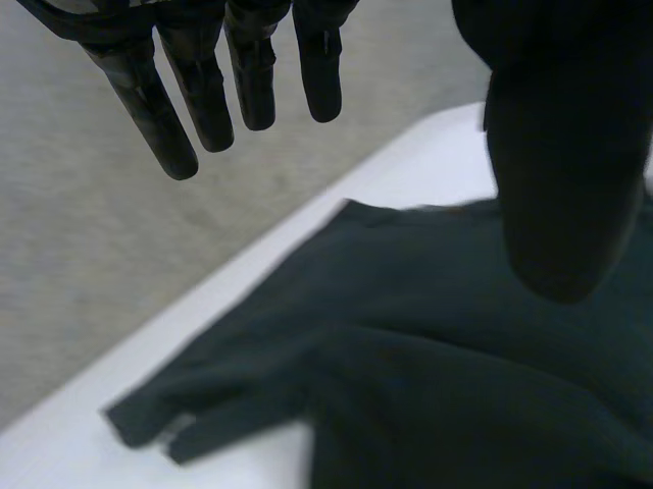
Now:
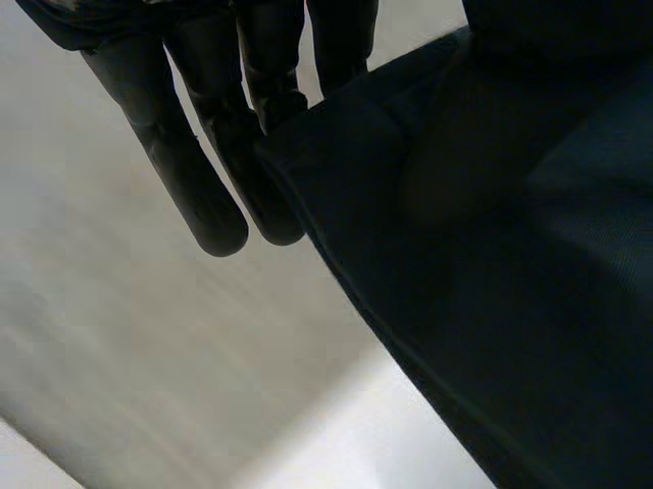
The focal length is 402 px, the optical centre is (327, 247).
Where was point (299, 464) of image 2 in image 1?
[55, 427]
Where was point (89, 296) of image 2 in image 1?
out of view
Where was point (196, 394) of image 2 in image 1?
out of view
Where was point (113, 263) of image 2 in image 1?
out of view
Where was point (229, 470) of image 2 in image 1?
out of view
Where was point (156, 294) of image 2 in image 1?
out of view
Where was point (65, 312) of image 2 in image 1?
out of view
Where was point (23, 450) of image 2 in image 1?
out of view
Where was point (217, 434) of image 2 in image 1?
out of view
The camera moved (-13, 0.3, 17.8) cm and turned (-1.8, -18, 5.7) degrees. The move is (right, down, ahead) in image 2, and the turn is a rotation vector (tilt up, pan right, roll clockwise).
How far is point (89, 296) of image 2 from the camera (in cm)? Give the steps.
Match in image 1: out of view, so can't triangulate
Depth ~ 51.6 cm
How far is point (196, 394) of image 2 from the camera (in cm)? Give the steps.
Match in image 1: out of view, so can't triangulate
Depth ~ 56.2 cm
